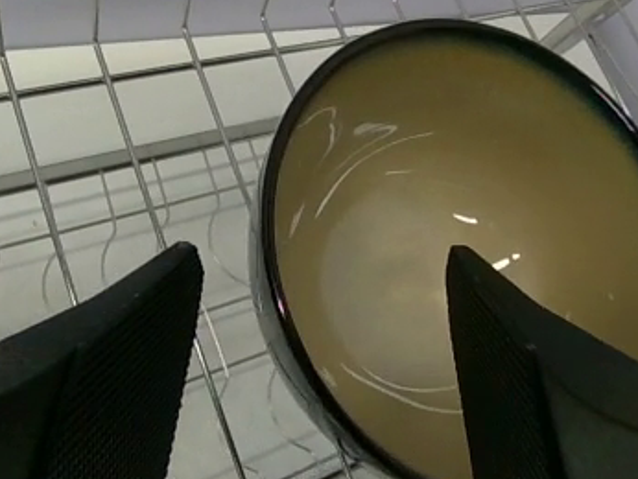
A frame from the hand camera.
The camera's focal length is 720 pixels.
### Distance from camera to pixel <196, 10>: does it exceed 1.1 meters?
nope

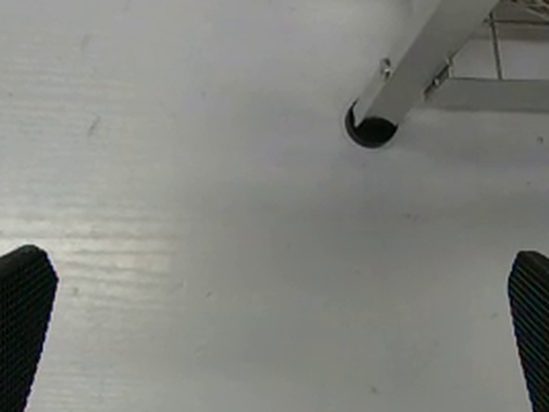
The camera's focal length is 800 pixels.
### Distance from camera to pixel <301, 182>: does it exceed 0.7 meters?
nope

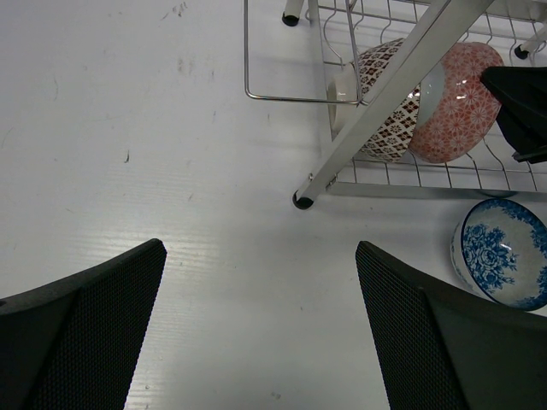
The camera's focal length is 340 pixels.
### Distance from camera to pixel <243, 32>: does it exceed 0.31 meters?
yep

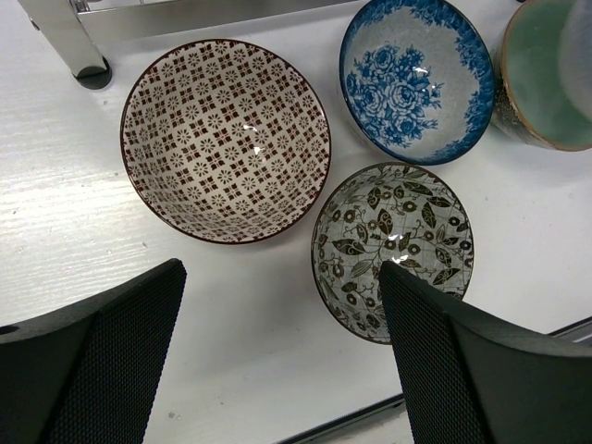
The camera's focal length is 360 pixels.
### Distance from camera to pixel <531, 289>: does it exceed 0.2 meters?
yep

